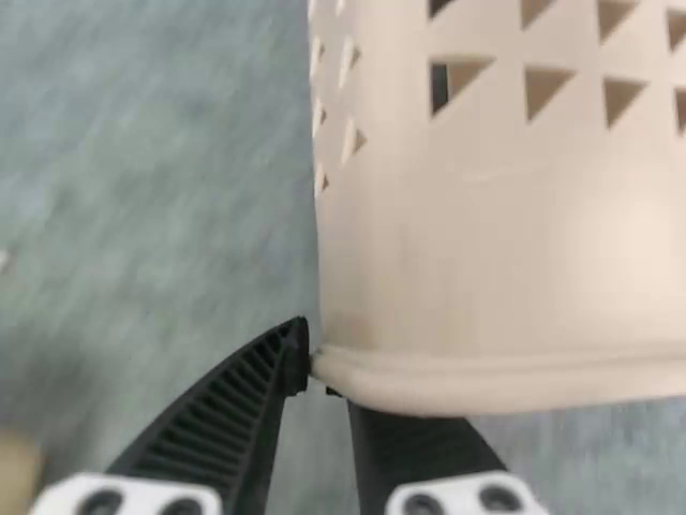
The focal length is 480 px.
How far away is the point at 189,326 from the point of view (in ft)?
0.581

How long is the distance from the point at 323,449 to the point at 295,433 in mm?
12

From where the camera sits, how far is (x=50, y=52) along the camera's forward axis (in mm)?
169

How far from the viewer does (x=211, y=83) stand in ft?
0.576

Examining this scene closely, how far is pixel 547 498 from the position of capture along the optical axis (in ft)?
0.644

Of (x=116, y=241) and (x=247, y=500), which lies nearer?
(x=247, y=500)

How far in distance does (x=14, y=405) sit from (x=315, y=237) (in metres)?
0.122

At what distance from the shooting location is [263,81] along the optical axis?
17.7 centimetres

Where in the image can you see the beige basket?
[482, 215]

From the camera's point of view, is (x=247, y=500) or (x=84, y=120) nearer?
(x=247, y=500)

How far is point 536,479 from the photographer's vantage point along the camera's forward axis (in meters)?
0.195

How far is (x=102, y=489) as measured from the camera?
0.073m

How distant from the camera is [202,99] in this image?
0.575 feet

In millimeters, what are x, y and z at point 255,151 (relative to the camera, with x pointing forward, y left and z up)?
(178, 36, 39)

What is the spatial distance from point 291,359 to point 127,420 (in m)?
0.095

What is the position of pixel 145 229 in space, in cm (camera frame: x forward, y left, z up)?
(17.4, 7.5, 1.0)

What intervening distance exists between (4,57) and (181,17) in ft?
0.205
